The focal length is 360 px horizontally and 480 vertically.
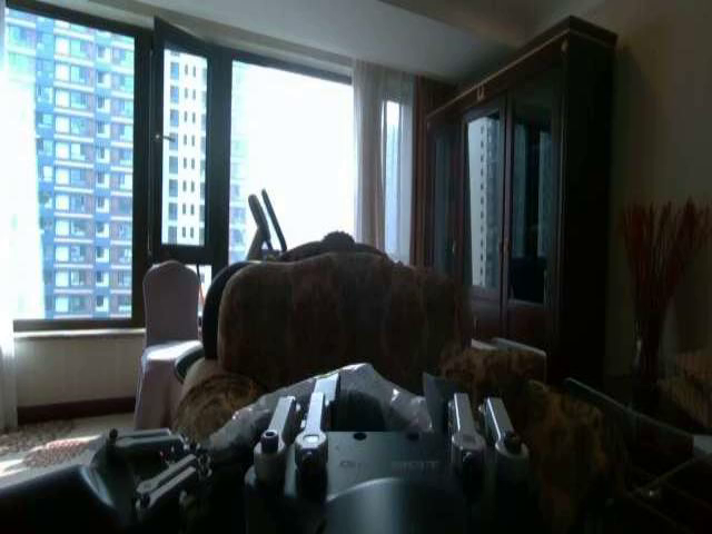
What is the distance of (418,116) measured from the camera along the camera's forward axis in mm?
3593

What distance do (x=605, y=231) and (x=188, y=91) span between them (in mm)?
3167

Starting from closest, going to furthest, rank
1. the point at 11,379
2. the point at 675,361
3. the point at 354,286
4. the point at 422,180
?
1. the point at 354,286
2. the point at 675,361
3. the point at 11,379
4. the point at 422,180

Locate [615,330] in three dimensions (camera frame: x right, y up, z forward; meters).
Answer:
(1.549, -0.278, 2.191)

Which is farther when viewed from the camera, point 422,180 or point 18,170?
point 422,180

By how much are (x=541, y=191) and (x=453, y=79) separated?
1556 mm

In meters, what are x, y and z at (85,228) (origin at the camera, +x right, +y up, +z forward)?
(-2.094, 0.236, 2.723)

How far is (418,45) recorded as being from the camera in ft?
9.447

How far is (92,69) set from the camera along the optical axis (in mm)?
2723

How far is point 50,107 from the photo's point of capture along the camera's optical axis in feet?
8.618

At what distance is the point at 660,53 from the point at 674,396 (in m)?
1.432

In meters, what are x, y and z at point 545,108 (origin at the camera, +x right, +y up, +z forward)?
(1.140, 0.750, 2.233)

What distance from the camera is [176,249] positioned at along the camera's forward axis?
116.77 inches

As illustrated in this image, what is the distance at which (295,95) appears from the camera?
3.346 meters

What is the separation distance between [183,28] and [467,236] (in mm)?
2602

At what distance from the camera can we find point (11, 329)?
8.091ft

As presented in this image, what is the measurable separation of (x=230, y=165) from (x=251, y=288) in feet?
7.091

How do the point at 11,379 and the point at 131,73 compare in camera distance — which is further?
the point at 131,73

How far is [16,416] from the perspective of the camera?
2.488m

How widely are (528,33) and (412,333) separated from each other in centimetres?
240.3

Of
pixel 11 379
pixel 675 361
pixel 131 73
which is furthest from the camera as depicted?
pixel 131 73

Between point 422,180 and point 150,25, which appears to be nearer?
point 150,25

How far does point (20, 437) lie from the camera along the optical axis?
7.672 feet
